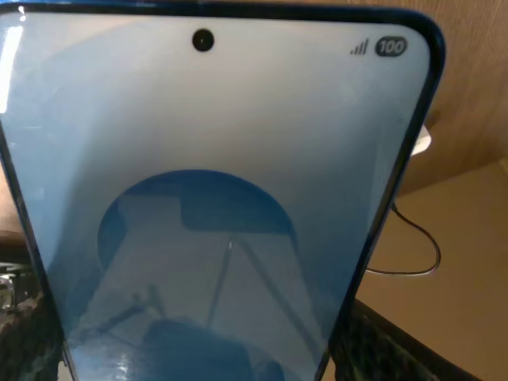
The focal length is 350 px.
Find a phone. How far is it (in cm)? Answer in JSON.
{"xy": [206, 125], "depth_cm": 6.1}
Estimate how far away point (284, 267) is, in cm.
7.7
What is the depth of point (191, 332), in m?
0.087
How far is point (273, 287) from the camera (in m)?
0.080
